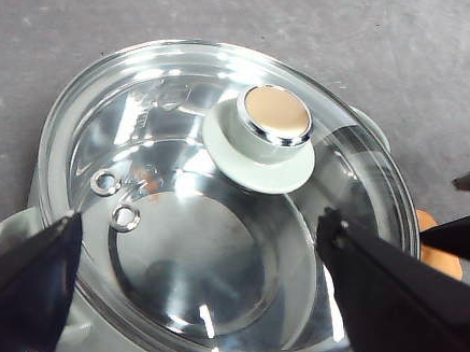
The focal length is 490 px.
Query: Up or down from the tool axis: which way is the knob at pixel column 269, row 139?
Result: down
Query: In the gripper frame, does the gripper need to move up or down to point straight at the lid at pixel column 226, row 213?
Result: down
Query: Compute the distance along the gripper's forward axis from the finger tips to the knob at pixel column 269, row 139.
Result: 4.8 in
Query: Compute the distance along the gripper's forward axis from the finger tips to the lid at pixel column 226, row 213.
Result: 9.7 in
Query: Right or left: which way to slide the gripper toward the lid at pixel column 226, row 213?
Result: right
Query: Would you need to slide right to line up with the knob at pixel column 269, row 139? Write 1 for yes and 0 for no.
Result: 1
